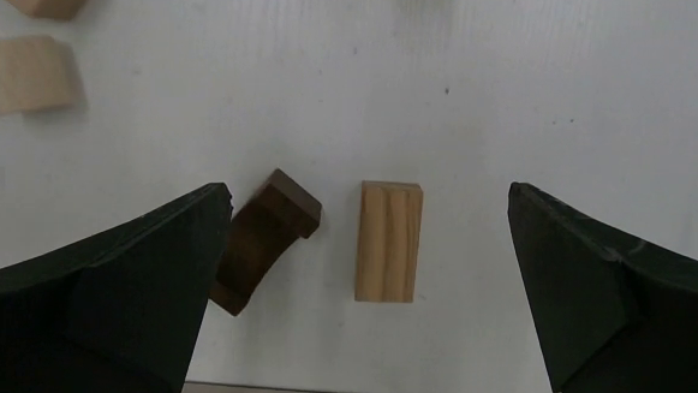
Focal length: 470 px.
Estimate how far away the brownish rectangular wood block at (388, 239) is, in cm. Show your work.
Real span ~ 6.0 cm
Endpoints: (384, 301), (393, 183)
Span in pixels = sqrt((393 - 384)**2 + (301 - 183)**2) = 118 px
Distance from the camera = focal length * real span / span in pixels = 470 * 6.0 / 118 = 23.9 cm
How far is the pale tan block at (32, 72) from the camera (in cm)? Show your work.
Real span ~ 3.1 cm
Endpoints: (28, 36), (37, 110)
Span in pixels = sqrt((37 - 28)**2 + (110 - 36)**2) = 75 px
Distance from the camera = focal length * real span / span in pixels = 470 * 3.1 / 75 = 19.4 cm
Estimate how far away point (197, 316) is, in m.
0.13
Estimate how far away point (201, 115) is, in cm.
22.4
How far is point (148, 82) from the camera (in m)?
0.22
